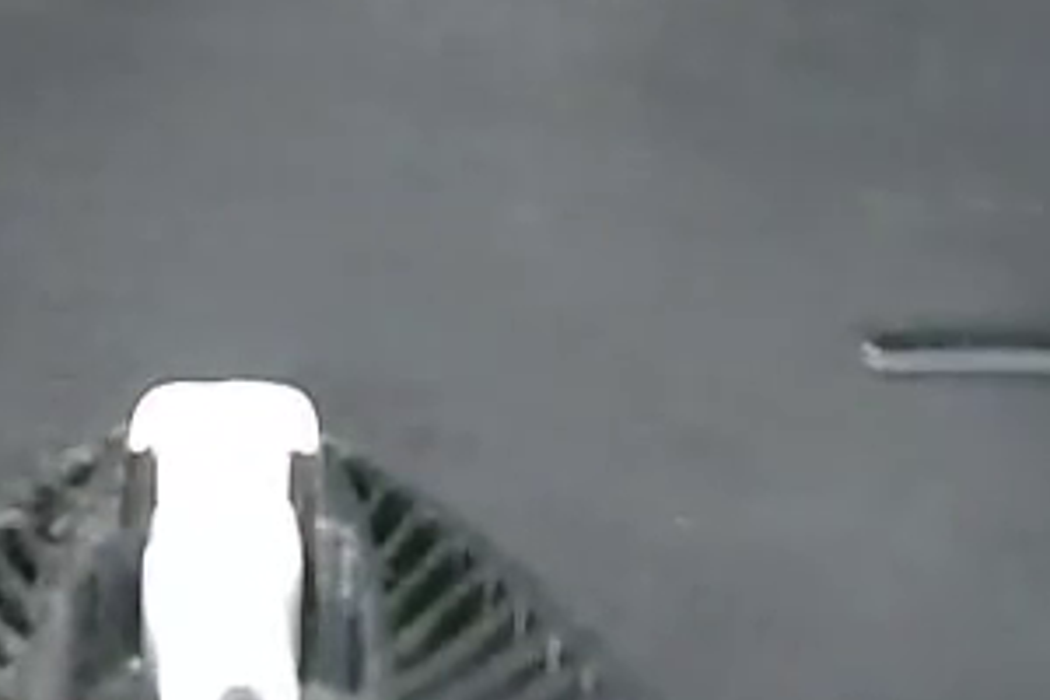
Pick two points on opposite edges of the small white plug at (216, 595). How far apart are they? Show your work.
Physical span ≈ 1.2 cm
Edges: (141, 595), (306, 595)
Span in pixels = 306 - 141 = 165 px
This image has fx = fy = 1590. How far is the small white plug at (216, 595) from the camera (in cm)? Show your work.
Distance = focal length × physical span / span in pixels = 1590 × 1.2 / 165 = 11.6 cm
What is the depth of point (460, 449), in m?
0.220
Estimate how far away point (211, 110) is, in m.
0.210
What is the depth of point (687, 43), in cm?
20.7
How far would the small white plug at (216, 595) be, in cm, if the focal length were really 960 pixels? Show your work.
Distance = focal length × physical span / span in pixels = 960 × 1.2 / 165 = 7.0 cm
